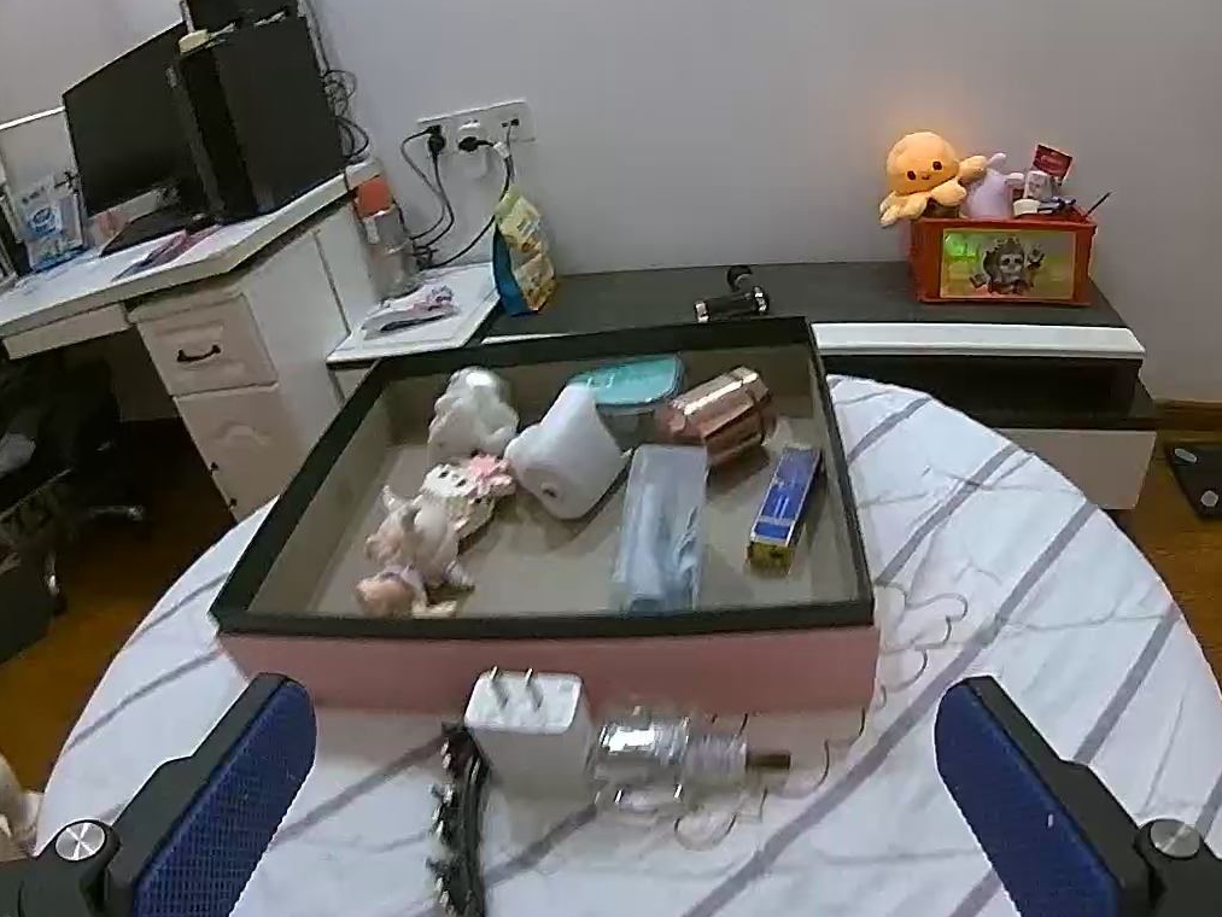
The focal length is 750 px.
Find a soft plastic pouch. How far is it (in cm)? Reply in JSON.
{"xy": [662, 545], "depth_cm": 27.7}
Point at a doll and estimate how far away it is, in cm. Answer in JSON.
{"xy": [413, 552], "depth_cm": 33.9}
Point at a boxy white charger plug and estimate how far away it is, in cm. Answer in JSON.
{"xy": [530, 726], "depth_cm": 24.3}
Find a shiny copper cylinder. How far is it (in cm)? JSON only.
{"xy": [723, 413], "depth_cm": 38.5}
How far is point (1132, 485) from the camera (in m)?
1.120
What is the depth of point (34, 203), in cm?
166.6
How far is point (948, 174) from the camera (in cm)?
109.7
